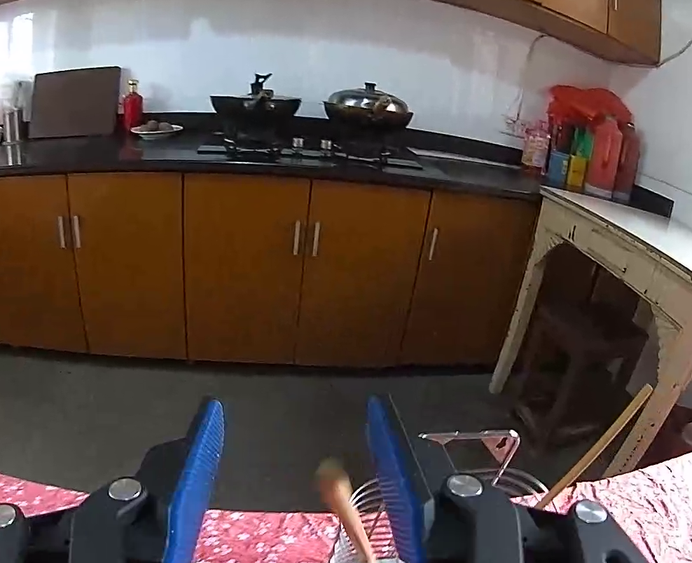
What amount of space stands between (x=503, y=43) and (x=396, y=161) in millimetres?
902

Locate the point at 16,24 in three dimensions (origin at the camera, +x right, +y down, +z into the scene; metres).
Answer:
(-1.439, -1.205, 1.264)

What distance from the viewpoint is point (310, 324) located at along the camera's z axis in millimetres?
1477

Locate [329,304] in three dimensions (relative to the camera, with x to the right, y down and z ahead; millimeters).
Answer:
(-55, 77, 1453)

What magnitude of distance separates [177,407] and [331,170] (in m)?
0.900

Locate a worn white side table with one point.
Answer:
[669,290]

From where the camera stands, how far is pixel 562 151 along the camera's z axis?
180.5 cm

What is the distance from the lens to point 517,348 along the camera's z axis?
154.0 cm

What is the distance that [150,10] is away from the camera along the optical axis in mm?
1405

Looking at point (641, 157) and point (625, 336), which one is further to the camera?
point (641, 157)

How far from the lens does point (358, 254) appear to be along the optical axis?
4.547ft

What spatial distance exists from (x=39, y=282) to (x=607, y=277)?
2.147m

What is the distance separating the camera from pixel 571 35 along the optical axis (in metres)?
1.564

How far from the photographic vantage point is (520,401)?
57.20 inches

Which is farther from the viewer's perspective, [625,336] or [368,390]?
[368,390]

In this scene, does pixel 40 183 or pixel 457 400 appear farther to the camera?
pixel 457 400

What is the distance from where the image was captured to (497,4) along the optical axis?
1432mm

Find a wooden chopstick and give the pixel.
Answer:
(347, 514)

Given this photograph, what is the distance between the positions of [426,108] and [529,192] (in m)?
0.648
